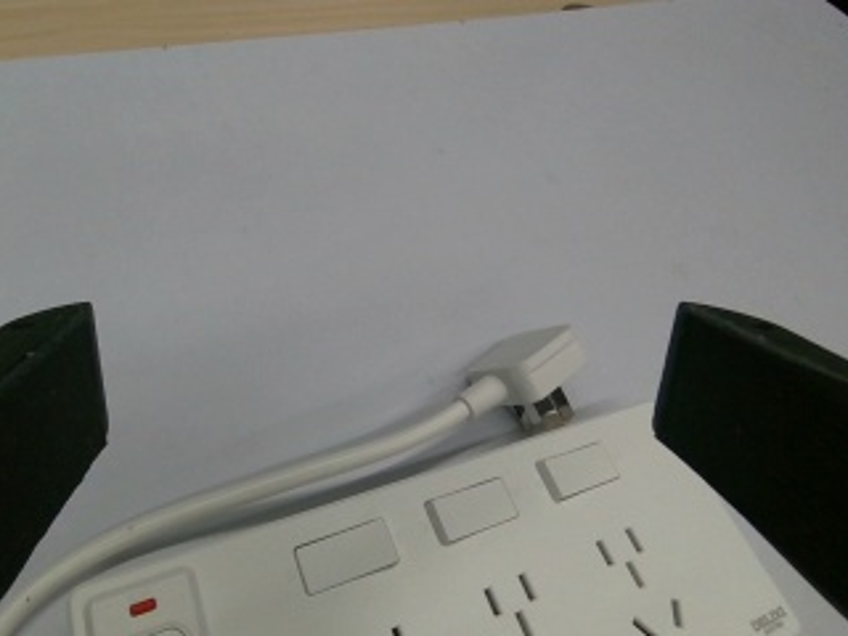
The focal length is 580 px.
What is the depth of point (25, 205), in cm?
24.6
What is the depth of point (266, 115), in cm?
30.3
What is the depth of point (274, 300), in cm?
24.3
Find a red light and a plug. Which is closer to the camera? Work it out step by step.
Red light: pixel (144, 605), depth ≈ 15.3 cm
Plug: pixel (533, 359), depth ≈ 20.7 cm
Depths: 15.3 < 20.7
Answer: red light
